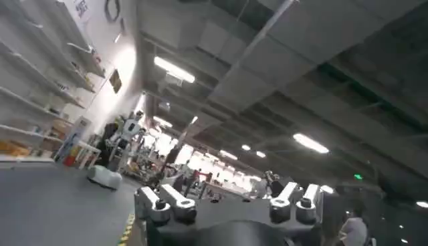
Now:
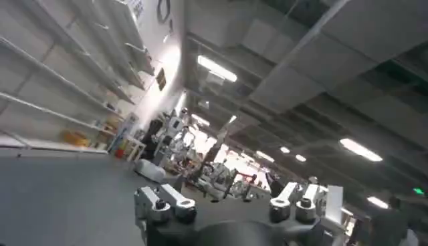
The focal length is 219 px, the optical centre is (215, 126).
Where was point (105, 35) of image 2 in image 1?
[40, 34]
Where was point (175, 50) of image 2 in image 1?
[130, 51]
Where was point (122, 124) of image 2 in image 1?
[71, 129]
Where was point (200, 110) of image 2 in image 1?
[162, 112]
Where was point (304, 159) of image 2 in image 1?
[264, 155]
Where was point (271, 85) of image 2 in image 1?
[228, 85]
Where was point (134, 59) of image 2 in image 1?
[81, 60]
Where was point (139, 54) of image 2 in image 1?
[85, 55]
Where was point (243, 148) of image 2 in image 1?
[207, 148]
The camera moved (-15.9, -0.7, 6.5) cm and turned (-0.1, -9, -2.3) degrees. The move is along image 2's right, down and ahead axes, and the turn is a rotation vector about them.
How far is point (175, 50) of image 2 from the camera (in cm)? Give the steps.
Match in image 1: (130, 51)
Lens distortion: small
Corrected for the turn = (130, 51) rotated by (0.1, 9, 2.3) degrees = (170, 51)
Parallax in x = 170 - 175 = -5 px, too small to triangulate
Estimated depth ≈ 550.9 cm
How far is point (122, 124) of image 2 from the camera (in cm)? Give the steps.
Match in image 1: (71, 129)
Lens distortion: small
Corrected for the turn = (71, 129) rotated by (0.1, 9, 2.3) degrees = (116, 124)
Parallax in x = 116 - 122 = -6 px, too small to triangulate
Estimated depth ≈ 421.6 cm
